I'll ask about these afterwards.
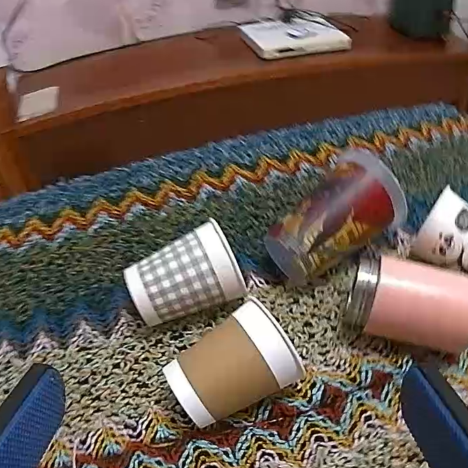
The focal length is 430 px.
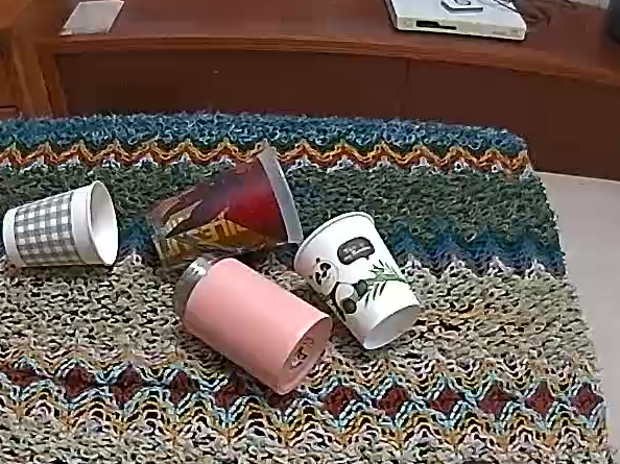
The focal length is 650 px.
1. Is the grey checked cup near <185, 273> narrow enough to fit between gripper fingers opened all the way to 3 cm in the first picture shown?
No.
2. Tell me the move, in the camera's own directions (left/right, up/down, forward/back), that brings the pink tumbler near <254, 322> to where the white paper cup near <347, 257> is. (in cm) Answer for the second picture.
6.7 cm to the right / 4.7 cm up / 2.6 cm forward.
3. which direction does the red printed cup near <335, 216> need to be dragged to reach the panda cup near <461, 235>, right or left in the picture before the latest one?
Right.
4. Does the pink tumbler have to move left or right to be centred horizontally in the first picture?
Left.
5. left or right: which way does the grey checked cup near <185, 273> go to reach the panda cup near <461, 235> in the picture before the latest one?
Right.
